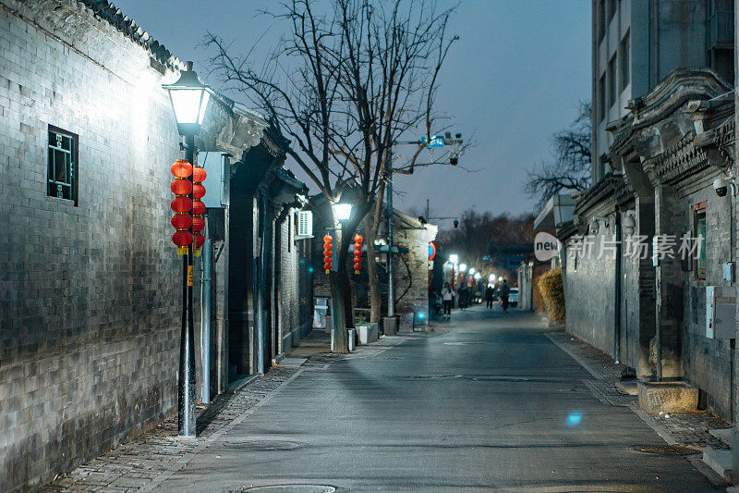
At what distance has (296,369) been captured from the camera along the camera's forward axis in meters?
19.6

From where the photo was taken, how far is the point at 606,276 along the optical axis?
945 inches

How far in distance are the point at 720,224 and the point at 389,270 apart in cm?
2367

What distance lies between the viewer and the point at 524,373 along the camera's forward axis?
1866 centimetres

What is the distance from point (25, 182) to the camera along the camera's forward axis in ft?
25.3

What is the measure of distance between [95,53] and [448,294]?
37831 millimetres

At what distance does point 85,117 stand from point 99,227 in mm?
1183

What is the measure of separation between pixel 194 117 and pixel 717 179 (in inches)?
261

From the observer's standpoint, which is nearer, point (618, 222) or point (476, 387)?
point (476, 387)

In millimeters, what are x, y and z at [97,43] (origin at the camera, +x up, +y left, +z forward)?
(2161, 2906, 9492)

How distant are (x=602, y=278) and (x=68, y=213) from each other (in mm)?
18679

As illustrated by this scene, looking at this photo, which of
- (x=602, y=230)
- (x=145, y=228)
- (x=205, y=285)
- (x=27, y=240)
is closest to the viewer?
(x=27, y=240)

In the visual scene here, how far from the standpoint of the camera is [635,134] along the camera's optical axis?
14461 mm

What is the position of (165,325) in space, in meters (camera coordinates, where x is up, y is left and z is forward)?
(-1.09, 2.82, 12.29)

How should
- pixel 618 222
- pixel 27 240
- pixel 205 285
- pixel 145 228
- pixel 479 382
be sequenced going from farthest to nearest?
1. pixel 618 222
2. pixel 479 382
3. pixel 205 285
4. pixel 145 228
5. pixel 27 240

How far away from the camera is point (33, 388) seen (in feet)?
25.5

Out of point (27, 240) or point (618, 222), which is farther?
point (618, 222)

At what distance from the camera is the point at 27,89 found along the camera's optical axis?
773 cm

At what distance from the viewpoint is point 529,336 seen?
32781mm

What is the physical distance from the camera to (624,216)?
66.4ft

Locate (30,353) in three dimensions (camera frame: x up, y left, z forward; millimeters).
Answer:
(-934, 2951, 7746)

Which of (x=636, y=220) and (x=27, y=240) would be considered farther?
(x=636, y=220)

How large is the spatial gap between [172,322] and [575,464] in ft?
20.2
